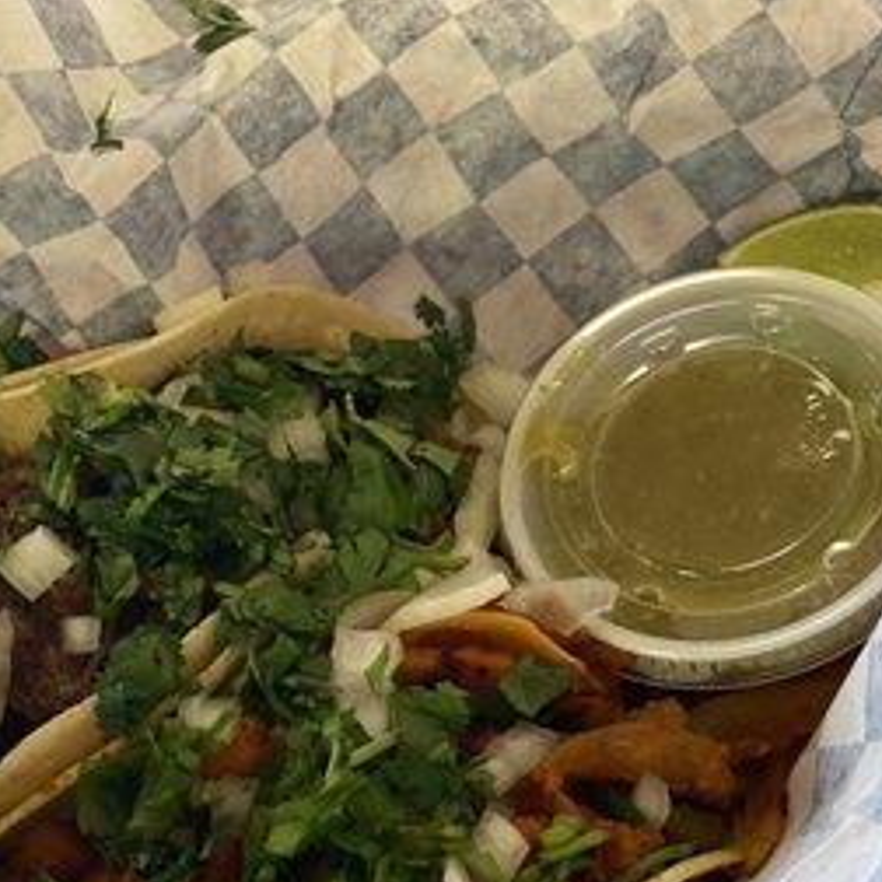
Camera-to-diced white onion at (x=453, y=593) range, in metres?
0.499

Compute the norm of the vector from the diced white onion at (x=453, y=593) to the clear plastic lid at (x=733, y=470). (in metres)
0.048

